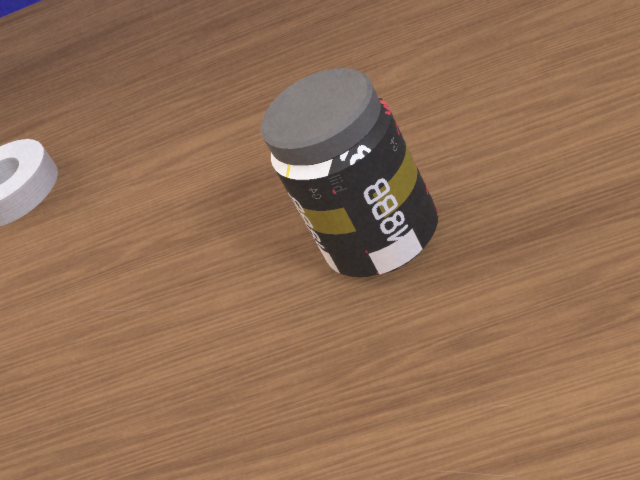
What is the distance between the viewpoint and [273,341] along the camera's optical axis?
663mm

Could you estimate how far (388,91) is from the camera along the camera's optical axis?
2.586ft

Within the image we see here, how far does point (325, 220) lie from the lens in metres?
0.638

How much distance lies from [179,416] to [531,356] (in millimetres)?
186

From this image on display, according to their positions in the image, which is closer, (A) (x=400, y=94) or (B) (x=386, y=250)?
(B) (x=386, y=250)

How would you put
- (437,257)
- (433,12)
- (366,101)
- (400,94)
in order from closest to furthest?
(366,101) < (437,257) < (400,94) < (433,12)

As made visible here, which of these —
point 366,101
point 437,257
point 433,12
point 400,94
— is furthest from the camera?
point 433,12

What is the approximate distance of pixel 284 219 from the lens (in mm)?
736

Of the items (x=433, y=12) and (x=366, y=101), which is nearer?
(x=366, y=101)

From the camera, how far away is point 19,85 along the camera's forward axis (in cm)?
100.8

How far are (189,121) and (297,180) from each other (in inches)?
10.00

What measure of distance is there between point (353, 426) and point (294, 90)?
6.82 inches

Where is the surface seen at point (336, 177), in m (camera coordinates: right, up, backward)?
(0.008, 0.030, -0.616)

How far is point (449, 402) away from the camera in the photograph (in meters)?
0.582

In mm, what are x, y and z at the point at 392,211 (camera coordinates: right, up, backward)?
(36, 14, -637)

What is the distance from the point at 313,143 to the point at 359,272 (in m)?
0.086

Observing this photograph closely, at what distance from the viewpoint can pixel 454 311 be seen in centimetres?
62.4

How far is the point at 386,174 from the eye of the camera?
2.055 feet

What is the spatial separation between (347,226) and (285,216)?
0.350 feet

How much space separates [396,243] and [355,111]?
77 mm

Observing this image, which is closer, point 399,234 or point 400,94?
point 399,234

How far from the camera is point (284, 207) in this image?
744 millimetres

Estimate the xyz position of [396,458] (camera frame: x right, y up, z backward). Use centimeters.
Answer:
(3.4, -9.8, -57.1)
